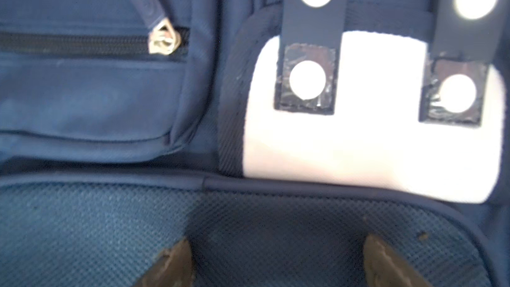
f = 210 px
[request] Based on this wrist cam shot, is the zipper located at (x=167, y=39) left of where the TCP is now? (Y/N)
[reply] Y
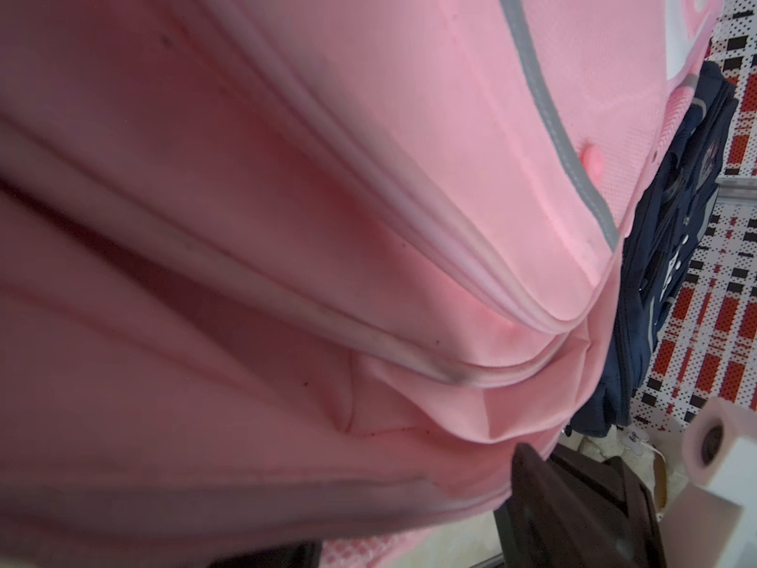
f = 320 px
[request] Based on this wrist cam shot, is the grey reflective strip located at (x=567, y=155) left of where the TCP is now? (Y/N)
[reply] N
